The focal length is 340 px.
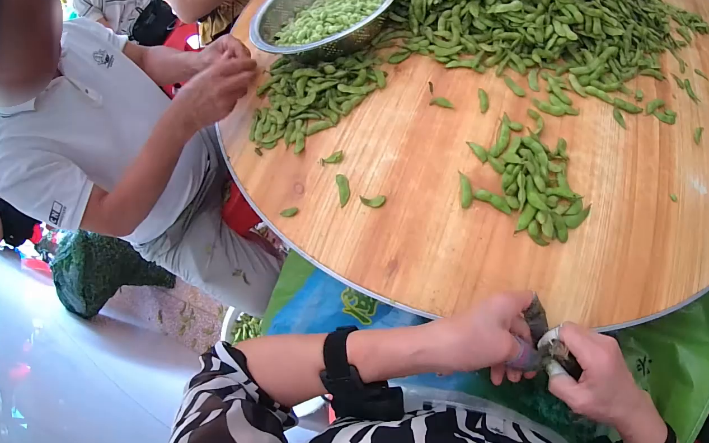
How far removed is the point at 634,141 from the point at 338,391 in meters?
0.467

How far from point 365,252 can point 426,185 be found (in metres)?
0.106

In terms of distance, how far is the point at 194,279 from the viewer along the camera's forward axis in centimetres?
68.7

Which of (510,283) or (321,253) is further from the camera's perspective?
(321,253)

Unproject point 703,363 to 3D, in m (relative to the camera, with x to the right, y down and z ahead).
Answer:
(0.439, 0.184, 0.237)

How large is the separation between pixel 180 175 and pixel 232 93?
301 millimetres

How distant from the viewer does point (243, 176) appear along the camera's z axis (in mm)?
484

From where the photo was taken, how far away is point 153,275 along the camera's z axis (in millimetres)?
1303

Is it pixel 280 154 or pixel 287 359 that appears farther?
pixel 280 154

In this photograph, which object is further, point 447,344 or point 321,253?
point 321,253

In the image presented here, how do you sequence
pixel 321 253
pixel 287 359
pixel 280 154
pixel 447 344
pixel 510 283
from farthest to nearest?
pixel 280 154
pixel 321 253
pixel 510 283
pixel 287 359
pixel 447 344

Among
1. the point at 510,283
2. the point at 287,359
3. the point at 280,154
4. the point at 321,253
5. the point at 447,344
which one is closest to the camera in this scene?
the point at 447,344

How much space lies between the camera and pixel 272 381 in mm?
273

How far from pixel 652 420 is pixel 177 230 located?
85.8 centimetres

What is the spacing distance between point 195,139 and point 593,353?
2.604 ft

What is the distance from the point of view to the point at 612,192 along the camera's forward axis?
328 millimetres

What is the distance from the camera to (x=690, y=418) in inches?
8.63

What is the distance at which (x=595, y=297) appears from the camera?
0.303 meters

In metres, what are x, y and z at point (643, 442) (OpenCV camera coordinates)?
(0.252, 0.205, 0.178)

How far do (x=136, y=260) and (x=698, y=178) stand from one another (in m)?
1.702

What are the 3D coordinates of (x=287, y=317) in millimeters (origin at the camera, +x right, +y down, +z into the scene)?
(-107, 144, 509)

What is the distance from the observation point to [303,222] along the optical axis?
1.408 ft

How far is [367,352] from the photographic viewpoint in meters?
0.270
